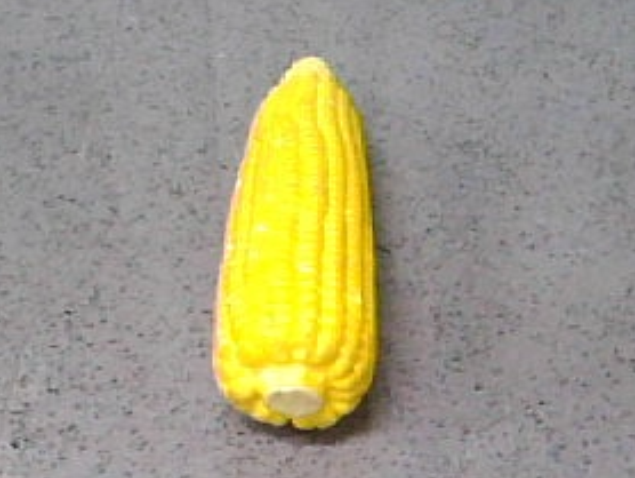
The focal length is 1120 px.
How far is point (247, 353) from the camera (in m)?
0.336
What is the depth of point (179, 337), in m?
0.392
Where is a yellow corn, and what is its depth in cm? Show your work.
Location: (298, 277)
Edges: (227, 242), (371, 242)
Size in pixels = 371 - 227 = 144 px
True size ≈ 4.7 cm
Depth = focal length × true size / size in pixels = 1120 × 4.7 / 144 = 36.6 cm
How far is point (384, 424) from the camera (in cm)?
36.3
